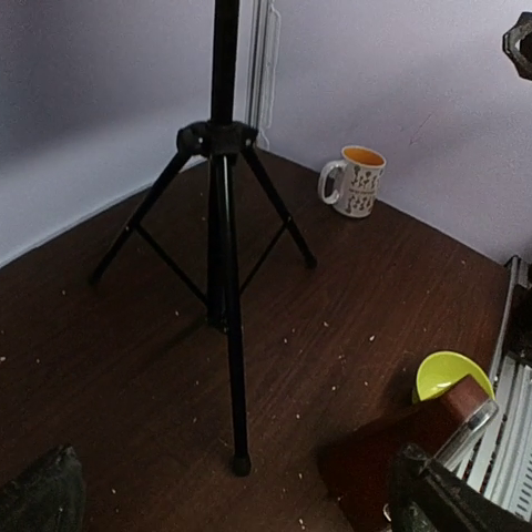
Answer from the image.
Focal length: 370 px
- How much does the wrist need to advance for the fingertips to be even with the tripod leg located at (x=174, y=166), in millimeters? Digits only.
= 295
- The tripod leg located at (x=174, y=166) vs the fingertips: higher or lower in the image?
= higher
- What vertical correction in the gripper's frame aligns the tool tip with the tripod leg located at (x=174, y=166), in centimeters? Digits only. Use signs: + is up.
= 4.1
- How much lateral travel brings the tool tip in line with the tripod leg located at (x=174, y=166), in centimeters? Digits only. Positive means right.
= -6.0
